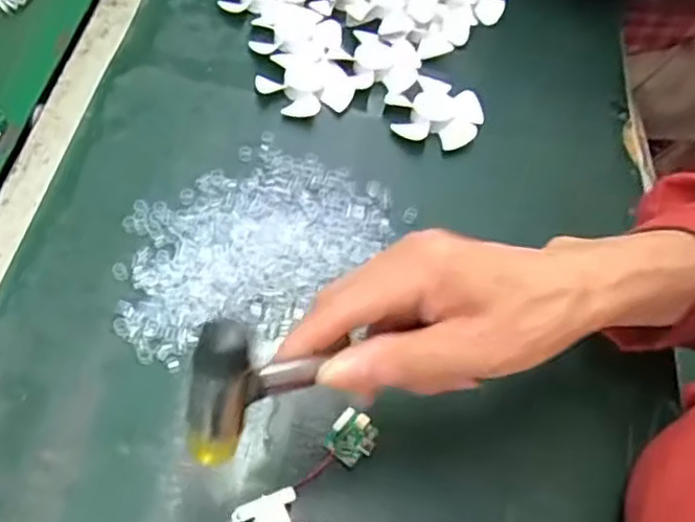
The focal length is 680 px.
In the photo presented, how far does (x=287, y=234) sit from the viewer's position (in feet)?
1.404

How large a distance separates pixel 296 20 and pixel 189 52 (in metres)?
0.090

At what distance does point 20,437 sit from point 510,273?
0.264 metres

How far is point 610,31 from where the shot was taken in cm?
66.9

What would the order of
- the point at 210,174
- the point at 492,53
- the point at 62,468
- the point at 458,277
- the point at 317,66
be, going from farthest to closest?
the point at 492,53 > the point at 317,66 > the point at 210,174 > the point at 62,468 > the point at 458,277

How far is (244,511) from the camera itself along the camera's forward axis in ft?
1.106

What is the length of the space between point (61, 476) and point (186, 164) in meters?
0.225

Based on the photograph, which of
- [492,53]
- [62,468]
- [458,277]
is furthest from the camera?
[492,53]

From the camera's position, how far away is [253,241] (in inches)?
16.52

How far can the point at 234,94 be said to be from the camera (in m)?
0.512

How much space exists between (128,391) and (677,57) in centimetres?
61.9

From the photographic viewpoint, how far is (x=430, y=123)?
0.513m

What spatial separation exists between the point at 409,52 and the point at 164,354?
315mm

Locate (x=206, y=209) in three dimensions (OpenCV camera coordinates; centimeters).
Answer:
(-9.4, -3.3, 44.0)

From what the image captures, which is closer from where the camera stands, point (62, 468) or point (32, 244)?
point (62, 468)

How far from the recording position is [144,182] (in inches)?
17.89

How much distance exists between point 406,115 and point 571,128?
0.171 meters

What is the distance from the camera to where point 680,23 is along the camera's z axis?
69.3 centimetres

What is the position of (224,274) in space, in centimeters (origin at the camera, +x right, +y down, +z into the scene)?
(-7.5, 0.8, 40.4)

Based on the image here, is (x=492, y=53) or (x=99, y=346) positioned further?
(x=492, y=53)

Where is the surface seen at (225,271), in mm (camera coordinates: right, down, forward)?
(-75, 6, 406)

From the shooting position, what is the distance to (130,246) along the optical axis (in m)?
0.422

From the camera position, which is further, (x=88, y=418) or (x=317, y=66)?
(x=317, y=66)
